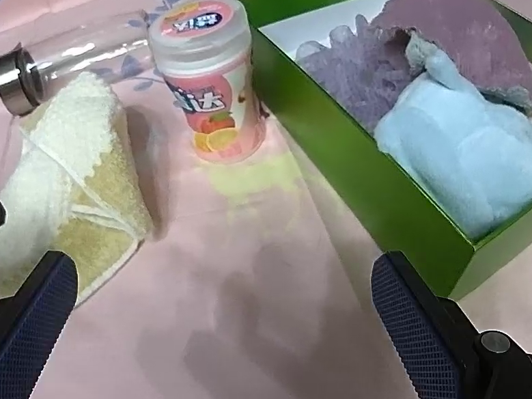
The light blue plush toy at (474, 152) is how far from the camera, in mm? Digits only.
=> 175
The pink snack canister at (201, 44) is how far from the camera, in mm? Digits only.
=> 242
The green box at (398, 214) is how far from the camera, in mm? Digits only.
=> 198
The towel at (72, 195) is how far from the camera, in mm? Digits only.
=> 275
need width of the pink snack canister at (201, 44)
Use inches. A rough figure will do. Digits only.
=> 2
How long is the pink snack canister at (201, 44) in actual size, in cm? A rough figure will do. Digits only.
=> 12
